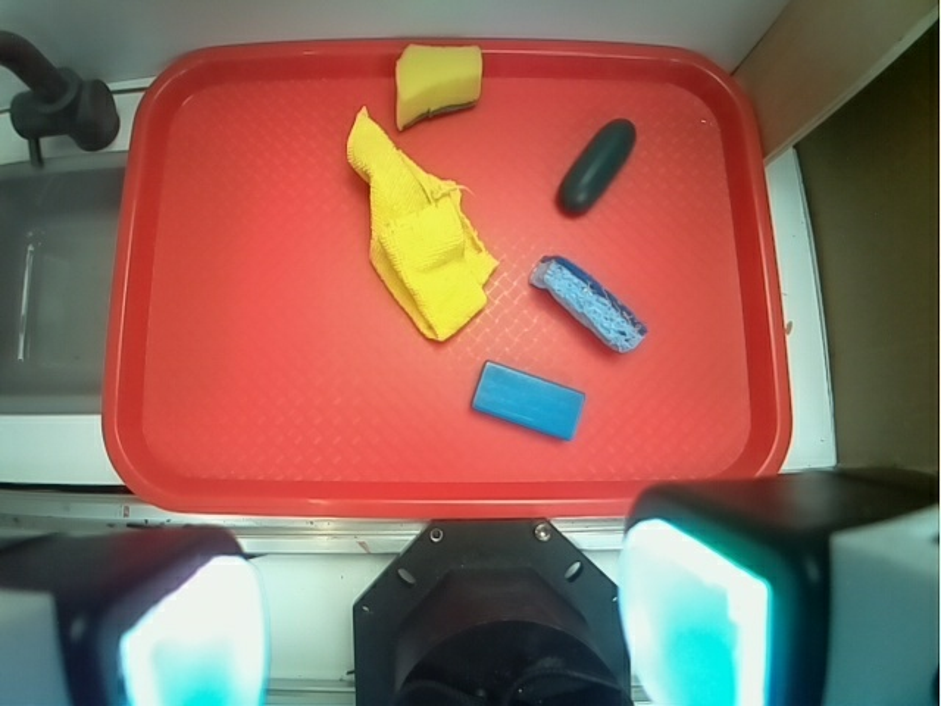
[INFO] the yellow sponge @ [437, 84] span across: 5 centimeters.
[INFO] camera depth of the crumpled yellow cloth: 27 centimeters.
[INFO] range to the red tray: 29 centimeters.
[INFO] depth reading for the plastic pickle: 29 centimeters.
